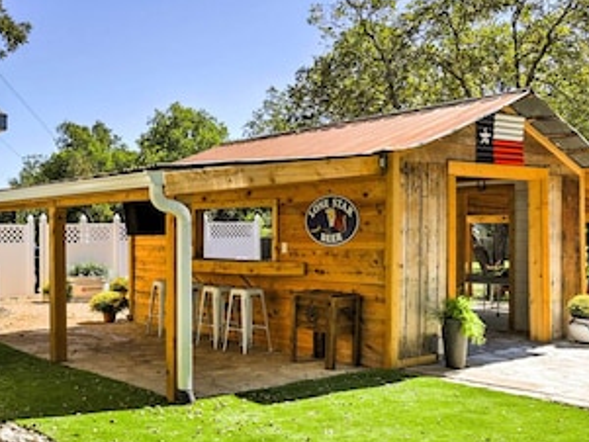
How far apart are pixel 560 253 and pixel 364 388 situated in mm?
4720

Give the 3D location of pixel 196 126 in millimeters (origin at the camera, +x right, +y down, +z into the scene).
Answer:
(-5774, -5491, 40374)

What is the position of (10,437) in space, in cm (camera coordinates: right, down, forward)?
(-199, 151, 462)

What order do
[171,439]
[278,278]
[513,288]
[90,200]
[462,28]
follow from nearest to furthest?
1. [171,439]
2. [90,200]
3. [278,278]
4. [513,288]
5. [462,28]

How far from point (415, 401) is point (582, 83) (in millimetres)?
16493

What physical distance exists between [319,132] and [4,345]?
5.53 metres

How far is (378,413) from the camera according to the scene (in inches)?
218

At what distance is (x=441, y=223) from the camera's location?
26.1 ft

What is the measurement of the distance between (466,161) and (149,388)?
14.6ft

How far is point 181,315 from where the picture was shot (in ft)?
19.5

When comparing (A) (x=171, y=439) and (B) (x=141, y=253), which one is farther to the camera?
(B) (x=141, y=253)

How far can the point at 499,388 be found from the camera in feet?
21.6

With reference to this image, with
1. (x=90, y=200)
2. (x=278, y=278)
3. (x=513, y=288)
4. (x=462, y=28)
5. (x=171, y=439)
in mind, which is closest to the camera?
(x=171, y=439)

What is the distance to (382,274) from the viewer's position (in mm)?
7476

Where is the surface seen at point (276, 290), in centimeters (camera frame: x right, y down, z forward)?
(-24, 89, 880)

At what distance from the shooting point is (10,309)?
1290cm

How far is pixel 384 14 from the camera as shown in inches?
808

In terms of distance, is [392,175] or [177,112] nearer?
[392,175]

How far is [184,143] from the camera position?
3892cm

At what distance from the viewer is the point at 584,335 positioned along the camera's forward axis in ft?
30.9

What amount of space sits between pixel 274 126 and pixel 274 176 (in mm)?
27302

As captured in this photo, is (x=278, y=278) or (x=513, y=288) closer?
(x=278, y=278)

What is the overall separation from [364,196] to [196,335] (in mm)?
3274
